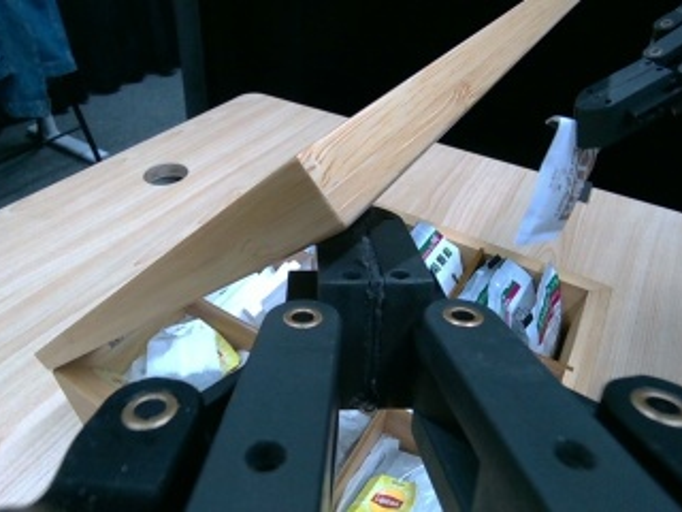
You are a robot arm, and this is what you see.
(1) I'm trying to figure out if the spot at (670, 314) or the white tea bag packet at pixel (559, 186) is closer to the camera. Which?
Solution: white tea bag packet at pixel (559, 186)
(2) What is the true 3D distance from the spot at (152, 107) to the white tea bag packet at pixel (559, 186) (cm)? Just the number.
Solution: 241.3
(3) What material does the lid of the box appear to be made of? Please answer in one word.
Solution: Wood
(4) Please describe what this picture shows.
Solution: A black robotic gripper is positioned at a partly open wooden box of compartments holding small packets, while another dark robotic arm holds a white packet above the table.
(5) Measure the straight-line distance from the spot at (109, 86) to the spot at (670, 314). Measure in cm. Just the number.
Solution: 262.8
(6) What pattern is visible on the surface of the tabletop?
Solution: The tabletop shows a striped wood grain pattern.
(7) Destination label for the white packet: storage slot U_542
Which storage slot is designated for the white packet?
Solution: The white packet is designated for storage slot U_542.
